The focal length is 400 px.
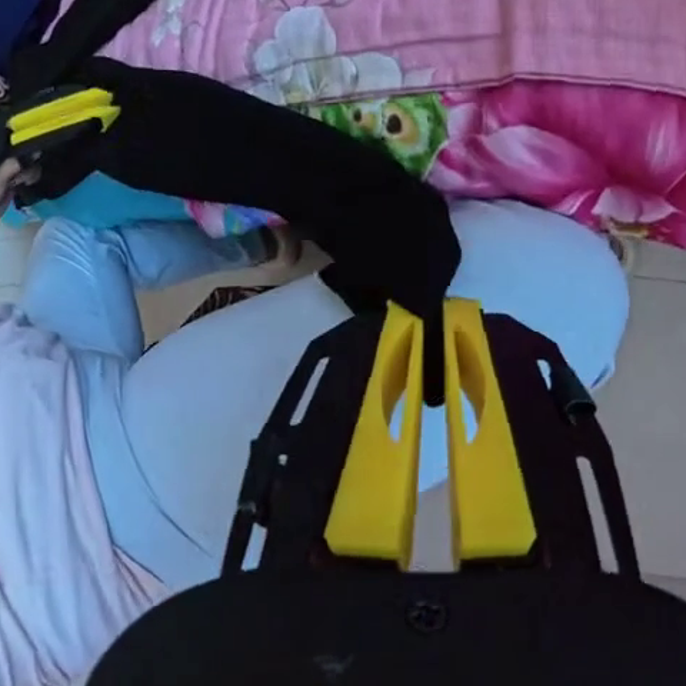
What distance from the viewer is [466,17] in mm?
153

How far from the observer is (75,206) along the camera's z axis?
55.8 cm

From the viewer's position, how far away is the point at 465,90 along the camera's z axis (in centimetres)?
17.6

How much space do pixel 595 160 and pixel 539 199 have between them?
0.040m

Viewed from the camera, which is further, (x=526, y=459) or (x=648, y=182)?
(x=648, y=182)

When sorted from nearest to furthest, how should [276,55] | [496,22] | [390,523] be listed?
[390,523], [496,22], [276,55]

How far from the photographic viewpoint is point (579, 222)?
0.198 m

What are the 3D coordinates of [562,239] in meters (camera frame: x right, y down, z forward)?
(0.122, -0.057, 0.196)

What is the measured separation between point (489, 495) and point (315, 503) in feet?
0.101

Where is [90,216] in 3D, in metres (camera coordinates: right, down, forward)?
(-0.414, -0.186, 0.572)

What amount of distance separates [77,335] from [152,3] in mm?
418

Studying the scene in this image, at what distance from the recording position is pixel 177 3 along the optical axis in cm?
27.9

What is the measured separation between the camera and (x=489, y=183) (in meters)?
0.201

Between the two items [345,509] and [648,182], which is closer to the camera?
[345,509]

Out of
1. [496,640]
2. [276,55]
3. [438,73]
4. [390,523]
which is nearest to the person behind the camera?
[496,640]

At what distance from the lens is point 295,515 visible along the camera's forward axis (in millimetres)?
68

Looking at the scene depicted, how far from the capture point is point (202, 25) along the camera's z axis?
26.1 centimetres

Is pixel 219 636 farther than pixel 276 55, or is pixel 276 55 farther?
pixel 276 55

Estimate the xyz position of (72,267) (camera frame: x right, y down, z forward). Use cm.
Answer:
(-43.8, -10.5, 57.1)

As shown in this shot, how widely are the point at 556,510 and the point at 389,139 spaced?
0.219 m

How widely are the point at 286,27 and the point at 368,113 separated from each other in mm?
87

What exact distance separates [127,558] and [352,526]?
28.7 cm

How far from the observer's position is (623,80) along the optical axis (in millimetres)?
124
